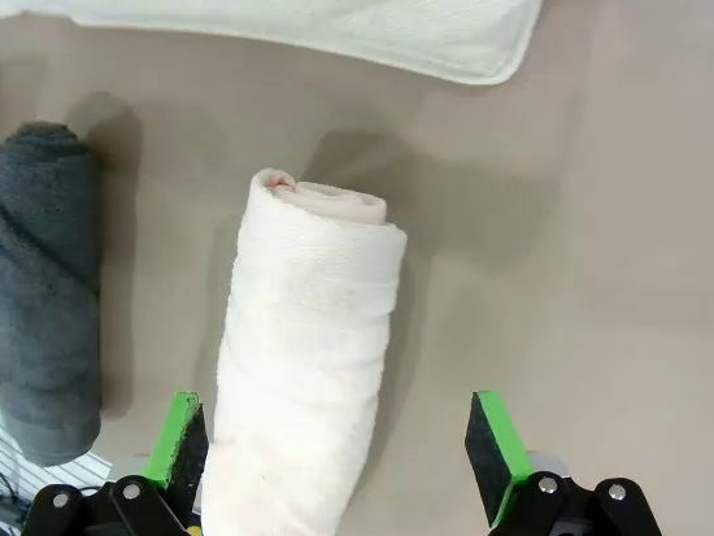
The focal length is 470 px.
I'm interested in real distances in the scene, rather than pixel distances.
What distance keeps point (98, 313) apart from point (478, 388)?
230 mm

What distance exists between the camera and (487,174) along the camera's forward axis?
0.217 m

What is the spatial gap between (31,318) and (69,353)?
3.3 cm

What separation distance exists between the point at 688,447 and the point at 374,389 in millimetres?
204

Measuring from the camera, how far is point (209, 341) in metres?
0.265

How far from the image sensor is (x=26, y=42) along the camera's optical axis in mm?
250

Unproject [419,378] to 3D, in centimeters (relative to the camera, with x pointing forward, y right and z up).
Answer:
(24.5, 3.4, -5.8)

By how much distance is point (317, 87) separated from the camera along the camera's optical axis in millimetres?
224

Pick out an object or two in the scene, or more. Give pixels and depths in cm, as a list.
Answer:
- pale pink towel (307, 354): 18.4 cm

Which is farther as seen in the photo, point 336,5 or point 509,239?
point 509,239

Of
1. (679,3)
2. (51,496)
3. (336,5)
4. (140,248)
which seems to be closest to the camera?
(51,496)

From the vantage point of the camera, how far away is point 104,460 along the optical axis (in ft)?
1.019

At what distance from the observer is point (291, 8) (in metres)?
0.150

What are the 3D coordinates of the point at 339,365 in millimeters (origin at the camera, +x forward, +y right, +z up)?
(187, -7, -39)

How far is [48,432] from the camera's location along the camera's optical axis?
9.18 inches

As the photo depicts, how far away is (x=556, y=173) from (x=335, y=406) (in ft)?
0.487

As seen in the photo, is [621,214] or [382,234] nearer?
[382,234]

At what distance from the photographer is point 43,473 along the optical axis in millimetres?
541
